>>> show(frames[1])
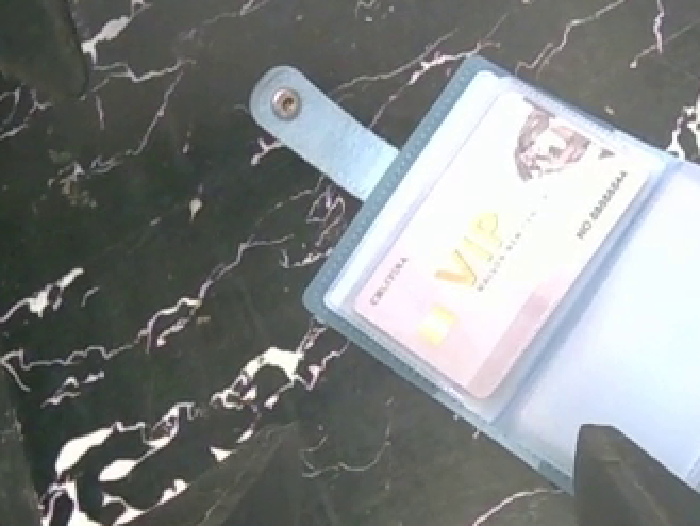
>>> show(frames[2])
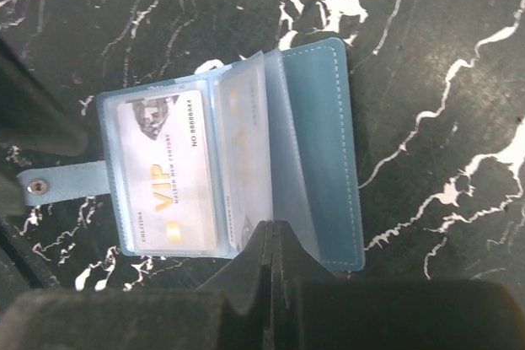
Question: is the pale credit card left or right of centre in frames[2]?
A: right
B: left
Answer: B: left

